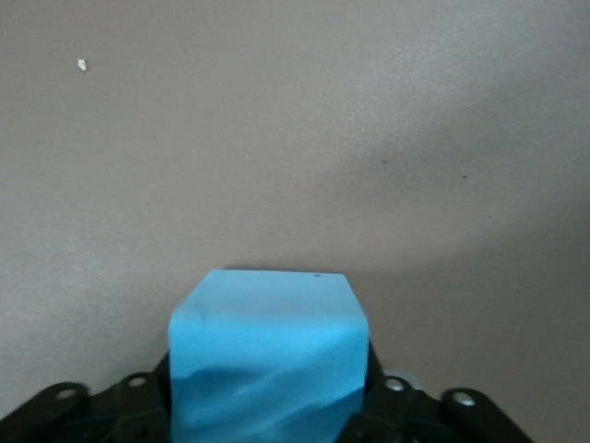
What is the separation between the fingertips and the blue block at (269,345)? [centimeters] approximately 5.8 centimeters
